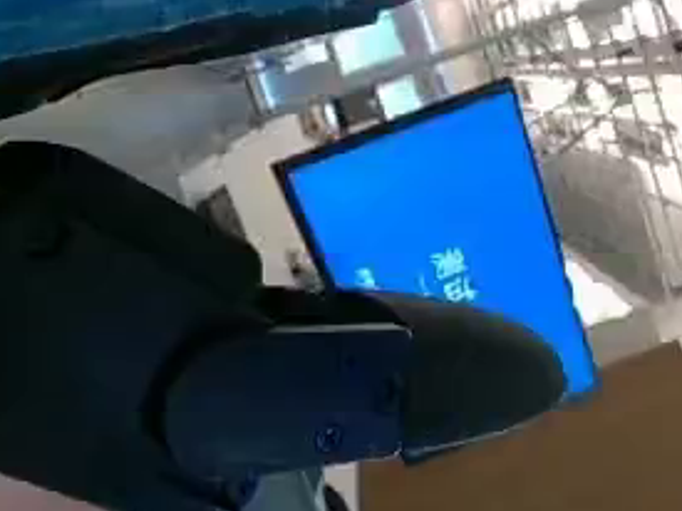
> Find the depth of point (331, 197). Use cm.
133.3
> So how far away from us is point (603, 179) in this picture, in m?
5.827
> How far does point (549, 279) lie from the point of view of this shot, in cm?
144.4
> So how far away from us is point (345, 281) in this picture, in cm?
138.0
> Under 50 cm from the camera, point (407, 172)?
No
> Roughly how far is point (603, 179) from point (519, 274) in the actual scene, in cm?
462.3
